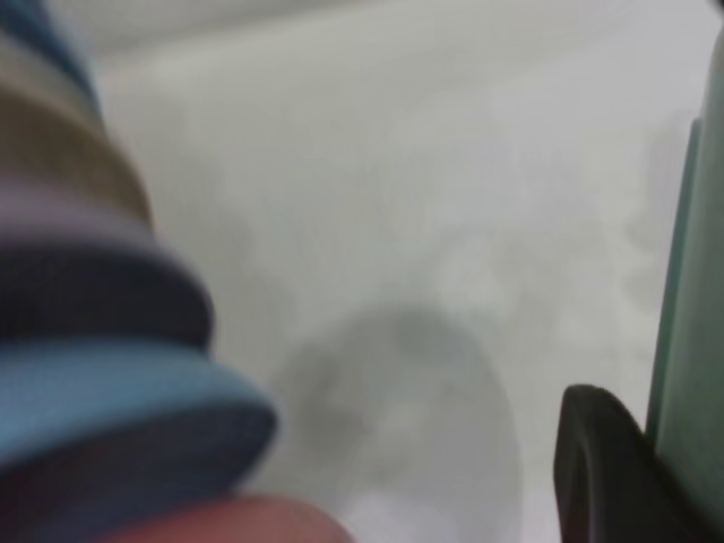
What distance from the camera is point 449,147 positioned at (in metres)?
0.385

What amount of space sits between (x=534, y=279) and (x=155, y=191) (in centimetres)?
20.2

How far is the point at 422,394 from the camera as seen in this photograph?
33.0 cm

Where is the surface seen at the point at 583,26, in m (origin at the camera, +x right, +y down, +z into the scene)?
(0.124, -0.148, 0.408)

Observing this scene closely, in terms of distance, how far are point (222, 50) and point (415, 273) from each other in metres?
0.173

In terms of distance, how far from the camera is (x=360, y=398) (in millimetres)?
328

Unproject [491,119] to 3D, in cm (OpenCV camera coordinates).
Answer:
(6.9, -9.1, 39.1)

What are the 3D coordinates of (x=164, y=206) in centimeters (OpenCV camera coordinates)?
(-10.6, -3.8, 35.9)

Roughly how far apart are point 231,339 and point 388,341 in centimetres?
7.7

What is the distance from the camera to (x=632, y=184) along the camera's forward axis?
1.250 ft

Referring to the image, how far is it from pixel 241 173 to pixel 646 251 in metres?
0.220

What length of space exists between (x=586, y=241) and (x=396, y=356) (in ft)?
0.403

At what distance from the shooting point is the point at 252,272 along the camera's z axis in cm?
35.5

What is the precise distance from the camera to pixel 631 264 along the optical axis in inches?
14.51

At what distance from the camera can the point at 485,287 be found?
1.173ft

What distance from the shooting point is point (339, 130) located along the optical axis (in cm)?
38.7

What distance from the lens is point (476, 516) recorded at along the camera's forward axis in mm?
314
